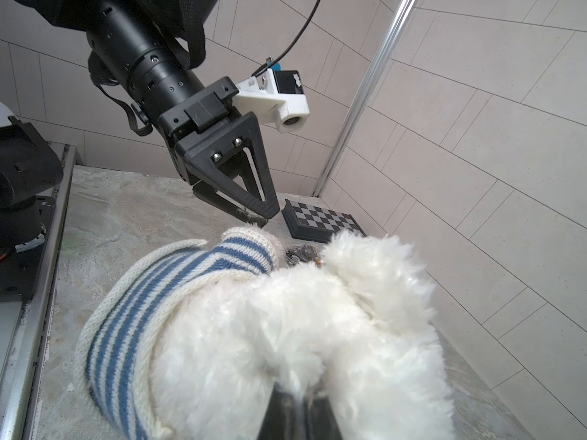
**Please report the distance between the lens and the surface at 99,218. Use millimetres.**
443 millimetres

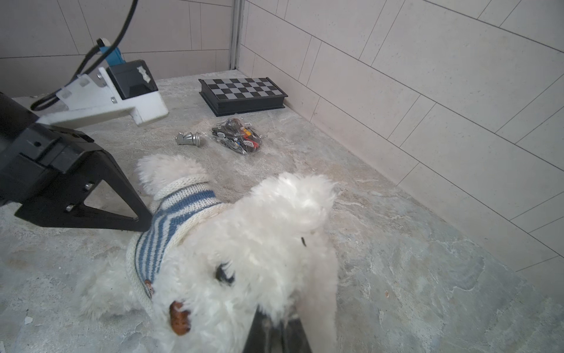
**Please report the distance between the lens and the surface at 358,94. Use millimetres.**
551 millimetres

